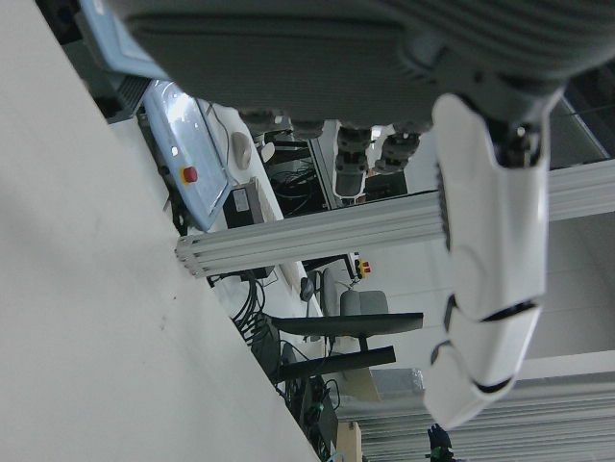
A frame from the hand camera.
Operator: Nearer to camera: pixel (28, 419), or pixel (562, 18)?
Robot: pixel (562, 18)
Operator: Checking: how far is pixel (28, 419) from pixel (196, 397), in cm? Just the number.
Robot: 29.1
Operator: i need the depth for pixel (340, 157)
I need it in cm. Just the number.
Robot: 22.4
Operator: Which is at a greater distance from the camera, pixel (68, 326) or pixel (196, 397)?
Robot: pixel (196, 397)
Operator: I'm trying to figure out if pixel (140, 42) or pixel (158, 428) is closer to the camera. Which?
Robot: pixel (140, 42)
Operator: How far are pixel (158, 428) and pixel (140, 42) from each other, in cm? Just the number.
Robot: 53.9
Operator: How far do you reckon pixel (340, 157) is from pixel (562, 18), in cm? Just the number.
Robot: 16.5
